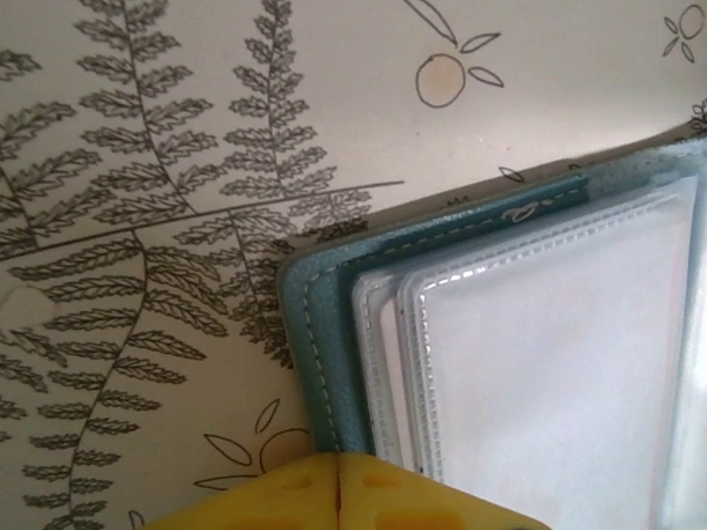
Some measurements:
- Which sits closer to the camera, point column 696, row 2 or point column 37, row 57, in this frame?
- Point column 37, row 57
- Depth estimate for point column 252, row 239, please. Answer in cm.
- 7.8 centimetres
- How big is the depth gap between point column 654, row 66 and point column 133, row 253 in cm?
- 2.7 centimetres
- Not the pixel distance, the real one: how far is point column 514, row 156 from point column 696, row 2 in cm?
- 4.4 centimetres
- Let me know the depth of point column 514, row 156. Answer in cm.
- 9.2 centimetres
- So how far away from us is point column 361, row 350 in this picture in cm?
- 8.7 centimetres
